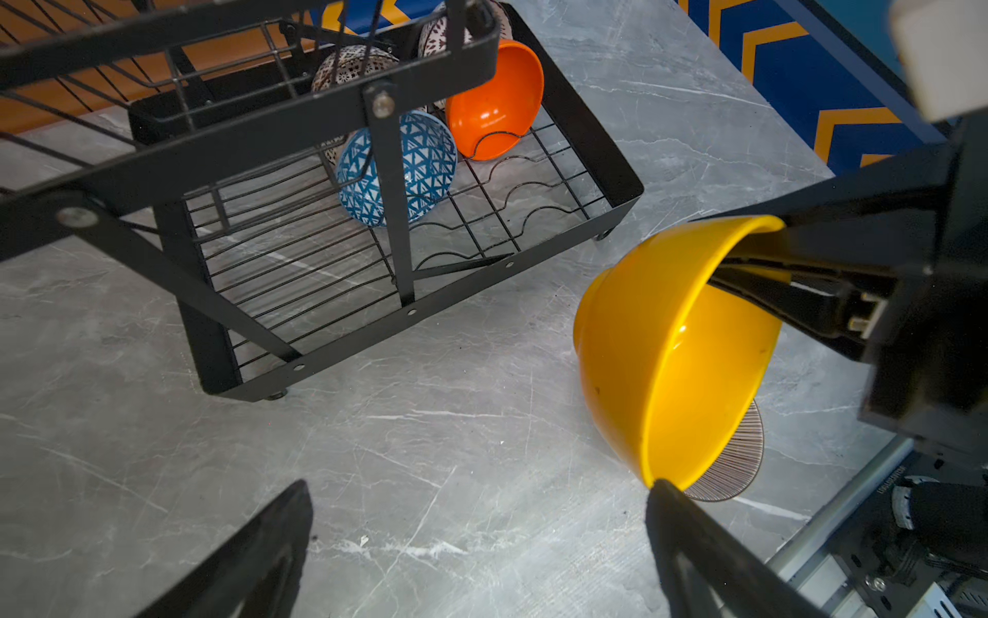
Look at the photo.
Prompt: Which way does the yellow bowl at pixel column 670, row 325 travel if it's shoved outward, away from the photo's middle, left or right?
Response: Right

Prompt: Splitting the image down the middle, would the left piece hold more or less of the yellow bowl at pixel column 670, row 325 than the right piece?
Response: Less

